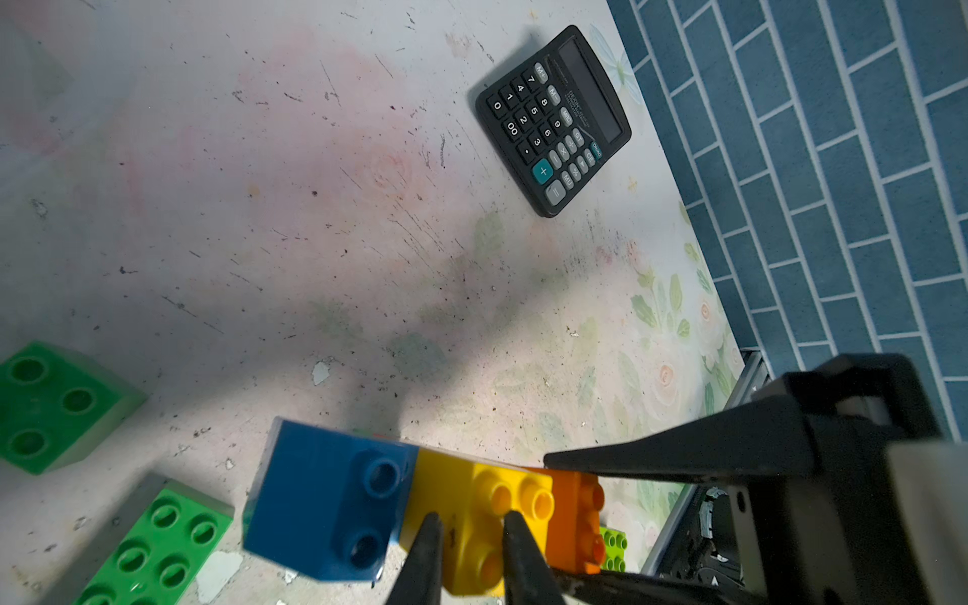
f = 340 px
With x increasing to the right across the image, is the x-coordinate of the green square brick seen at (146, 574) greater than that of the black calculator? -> no
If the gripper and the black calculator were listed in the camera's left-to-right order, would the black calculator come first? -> no
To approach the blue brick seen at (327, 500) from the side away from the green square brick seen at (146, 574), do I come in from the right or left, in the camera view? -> right
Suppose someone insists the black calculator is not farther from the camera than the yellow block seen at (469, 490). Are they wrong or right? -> wrong
